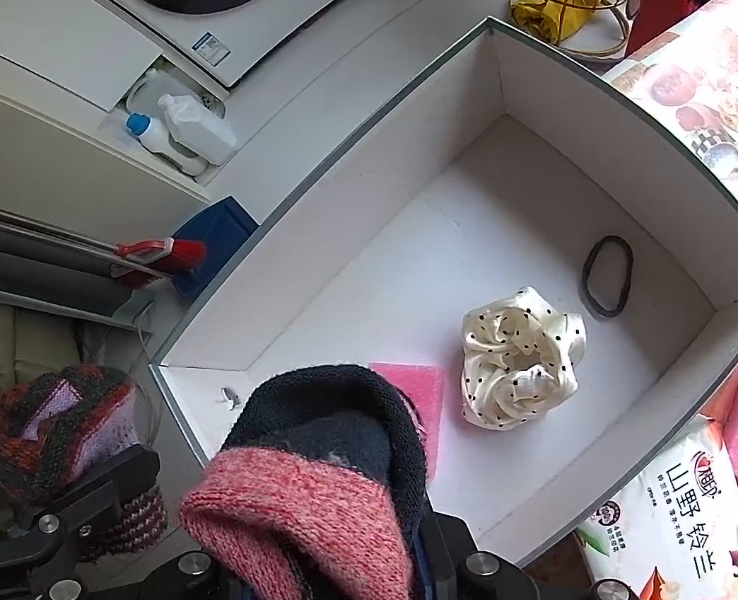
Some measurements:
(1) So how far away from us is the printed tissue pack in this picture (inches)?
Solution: 6 inches
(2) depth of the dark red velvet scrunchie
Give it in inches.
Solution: I don't see a dark red velvet scrunchie.
